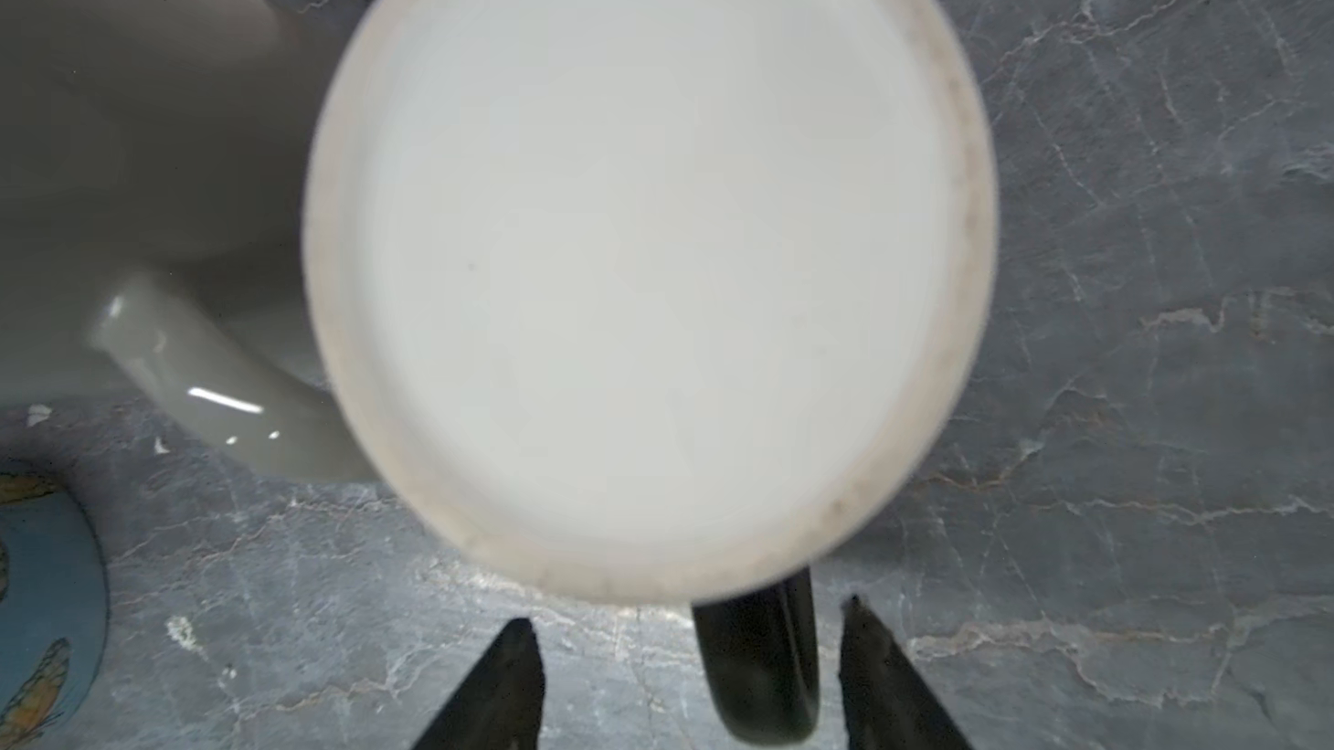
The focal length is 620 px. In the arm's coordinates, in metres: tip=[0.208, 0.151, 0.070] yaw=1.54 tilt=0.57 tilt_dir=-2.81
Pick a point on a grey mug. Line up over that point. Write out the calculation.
Grey mug: at (24, 155)
Going straight down, the gripper lands at: (688, 649)
Gap right in the image ≈ -0.068 m
Gap up in the image ≈ 0.065 m
Image right, in the arm's axes = (cos(yaw), sin(yaw)) = (cos(1.54), sin(1.54)) = (0.031, 1.000)
Image up, in the arm's axes = (-sin(yaw), cos(yaw)) = (-1.000, 0.031)
Move = gap right × image right + gap up × image up = -0.068 × (0.031, 1.000) + 0.065 × (-1.000, 0.031) = (-0.067, -0.066) m
Goal = tip + move = (0.208, 0.151) + (-0.067, -0.066) = (0.141, 0.085) m
Length of the move = √((-0.067)² + (-0.066)²) = 0.094 m
Lined up already (within 0.02 m)? 0.094 ≥ 0.02, so no
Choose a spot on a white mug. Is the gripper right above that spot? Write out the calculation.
White mug: at (648, 221)
Going straight down, the gripper lands at: (688, 649)
Gap right in the image ≈ 0.004 m
Gap up in the image ≈ 0.057 m
Image right, in the arm's axes = (cos(yaw), sin(yaw)) = (cos(1.54), sin(1.54)) = (0.031, 1.000)
Image up, in the arm's axes = (-sin(yaw), cos(yaw)) = (-1.000, 0.031)
Move = gap right × image right + gap up × image up = 0.004 × (0.031, 1.000) + 0.057 × (-1.000, 0.031) = (-0.057, 0.006) m
Goal = tip + move = (0.208, 0.151) + (-0.057, 0.006) = (0.151, 0.157) m
Length of the move = √((-0.057)² + 0.006²) = 0.057 m
Lined up (within 0.02 m)? 0.057 ≥ 0.02, so no
